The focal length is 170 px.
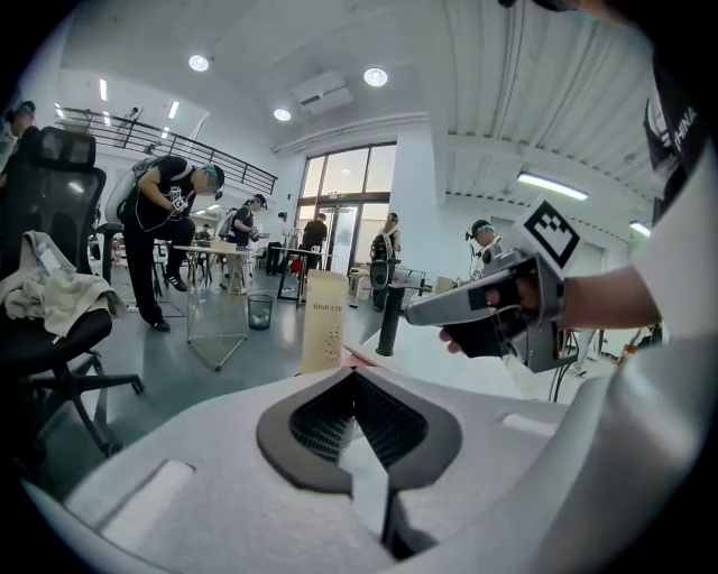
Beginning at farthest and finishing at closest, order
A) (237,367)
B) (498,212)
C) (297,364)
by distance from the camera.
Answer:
1. (498,212)
2. (297,364)
3. (237,367)

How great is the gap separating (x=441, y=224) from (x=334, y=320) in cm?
406.5

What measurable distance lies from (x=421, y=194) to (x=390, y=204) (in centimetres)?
76.6

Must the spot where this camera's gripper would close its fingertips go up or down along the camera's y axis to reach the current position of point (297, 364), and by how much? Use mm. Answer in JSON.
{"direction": "down", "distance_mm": 469}

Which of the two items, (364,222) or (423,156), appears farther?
(364,222)

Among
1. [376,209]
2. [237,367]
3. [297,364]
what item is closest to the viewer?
[237,367]

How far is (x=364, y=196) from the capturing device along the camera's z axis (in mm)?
4612

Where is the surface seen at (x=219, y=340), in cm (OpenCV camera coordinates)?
(-99.8, 40.5, 100.1)

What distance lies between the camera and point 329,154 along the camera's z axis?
5015mm

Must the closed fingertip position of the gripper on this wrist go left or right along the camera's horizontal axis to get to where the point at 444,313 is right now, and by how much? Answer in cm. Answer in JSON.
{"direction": "right", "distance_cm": 7.1}

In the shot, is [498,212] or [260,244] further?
[260,244]

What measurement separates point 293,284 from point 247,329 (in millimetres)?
2178

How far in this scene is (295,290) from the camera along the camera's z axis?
2920mm

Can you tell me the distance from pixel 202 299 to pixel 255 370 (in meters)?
1.512

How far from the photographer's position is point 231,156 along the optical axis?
12.253 feet

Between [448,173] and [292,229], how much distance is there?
459.5 centimetres

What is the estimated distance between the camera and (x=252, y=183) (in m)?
4.713

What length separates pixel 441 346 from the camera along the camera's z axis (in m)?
0.498

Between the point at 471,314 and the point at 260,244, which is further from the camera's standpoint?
the point at 260,244

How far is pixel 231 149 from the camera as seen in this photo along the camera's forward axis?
3.639 metres

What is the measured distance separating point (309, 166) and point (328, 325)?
7084mm

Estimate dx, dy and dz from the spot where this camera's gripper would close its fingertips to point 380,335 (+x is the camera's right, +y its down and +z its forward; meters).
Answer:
(0.052, 0.075, 0.301)

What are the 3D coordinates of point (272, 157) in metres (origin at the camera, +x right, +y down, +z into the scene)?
(-3.156, -4.760, 5.054)

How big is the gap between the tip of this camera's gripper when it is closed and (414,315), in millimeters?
70

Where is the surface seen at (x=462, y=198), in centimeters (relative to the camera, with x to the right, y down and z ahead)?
(238.8, -193.6, 321.4)

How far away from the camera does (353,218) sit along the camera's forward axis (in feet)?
15.826

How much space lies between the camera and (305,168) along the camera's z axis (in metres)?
5.440
